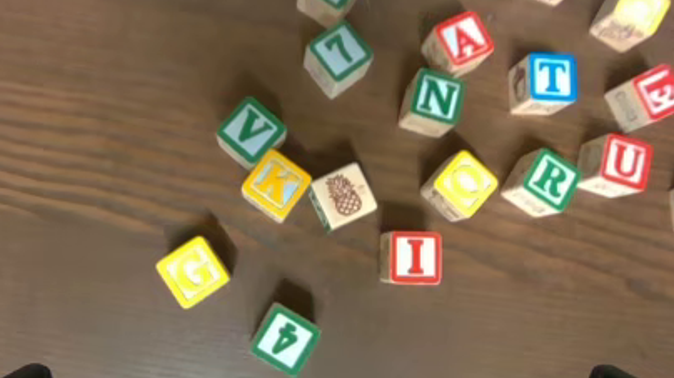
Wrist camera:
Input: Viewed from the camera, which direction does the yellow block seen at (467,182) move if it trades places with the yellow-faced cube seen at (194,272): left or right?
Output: left
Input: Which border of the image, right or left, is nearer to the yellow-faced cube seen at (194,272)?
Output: left
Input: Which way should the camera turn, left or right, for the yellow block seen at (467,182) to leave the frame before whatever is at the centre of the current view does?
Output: left
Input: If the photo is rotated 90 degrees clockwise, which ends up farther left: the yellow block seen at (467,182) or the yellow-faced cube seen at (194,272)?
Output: the yellow-faced cube
